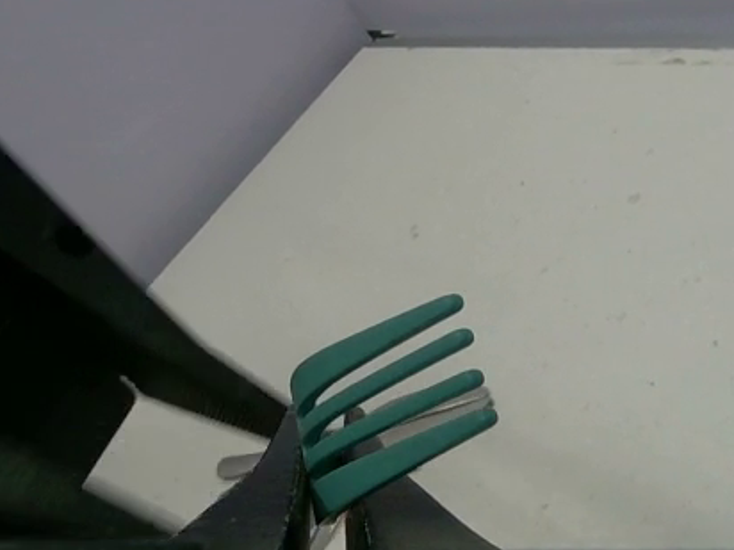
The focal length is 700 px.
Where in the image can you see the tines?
(396,404)

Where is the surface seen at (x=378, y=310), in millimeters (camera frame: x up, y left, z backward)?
(-30, -9, -574)

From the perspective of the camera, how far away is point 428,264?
1.903 ft

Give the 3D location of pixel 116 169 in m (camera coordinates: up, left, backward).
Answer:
(0.117, 0.281, -0.783)

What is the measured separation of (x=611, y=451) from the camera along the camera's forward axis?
398 mm

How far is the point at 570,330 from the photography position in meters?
0.47

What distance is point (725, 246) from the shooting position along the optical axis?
1.482 ft

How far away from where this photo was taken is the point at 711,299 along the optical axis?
1.416 feet

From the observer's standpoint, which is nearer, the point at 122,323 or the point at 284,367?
the point at 122,323

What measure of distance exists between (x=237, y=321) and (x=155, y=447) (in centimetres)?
13.9

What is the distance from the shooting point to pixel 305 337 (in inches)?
23.46

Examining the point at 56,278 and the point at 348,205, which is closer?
the point at 56,278

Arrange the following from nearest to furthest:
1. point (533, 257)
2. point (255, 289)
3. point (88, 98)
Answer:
point (533, 257), point (255, 289), point (88, 98)

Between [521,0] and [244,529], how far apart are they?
2.410 ft

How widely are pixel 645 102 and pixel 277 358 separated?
0.37 meters

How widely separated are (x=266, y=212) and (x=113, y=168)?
18.2 centimetres

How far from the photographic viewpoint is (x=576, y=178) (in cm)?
56.1

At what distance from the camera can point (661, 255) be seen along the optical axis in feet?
1.55
